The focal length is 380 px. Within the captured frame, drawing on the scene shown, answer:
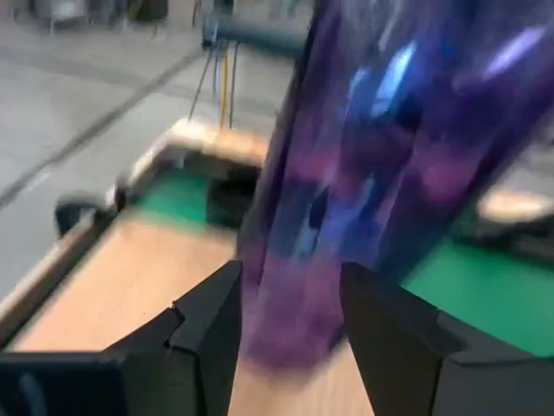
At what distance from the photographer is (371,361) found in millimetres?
85

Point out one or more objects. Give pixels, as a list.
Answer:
- tumbler [395,151]

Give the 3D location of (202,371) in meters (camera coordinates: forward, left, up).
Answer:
(0.061, 0.012, -0.027)

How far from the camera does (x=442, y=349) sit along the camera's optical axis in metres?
0.060

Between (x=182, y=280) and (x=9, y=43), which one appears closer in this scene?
(x=182, y=280)

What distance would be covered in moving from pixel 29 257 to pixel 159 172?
3.868 ft

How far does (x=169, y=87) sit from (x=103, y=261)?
2921mm

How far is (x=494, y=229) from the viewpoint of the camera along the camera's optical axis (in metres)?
0.561

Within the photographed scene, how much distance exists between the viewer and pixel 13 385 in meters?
0.034

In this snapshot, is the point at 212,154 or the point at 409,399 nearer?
the point at 409,399

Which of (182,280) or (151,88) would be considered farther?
(151,88)

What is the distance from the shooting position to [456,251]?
21.73 inches

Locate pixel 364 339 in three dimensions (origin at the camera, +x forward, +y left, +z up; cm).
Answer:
(8.8, -2.0, -3.1)

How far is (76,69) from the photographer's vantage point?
2.880 meters

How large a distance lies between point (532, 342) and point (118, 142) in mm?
2189

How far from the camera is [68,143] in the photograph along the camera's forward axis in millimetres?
2050

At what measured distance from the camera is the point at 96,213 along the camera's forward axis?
0.446 metres

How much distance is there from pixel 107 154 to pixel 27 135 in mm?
494
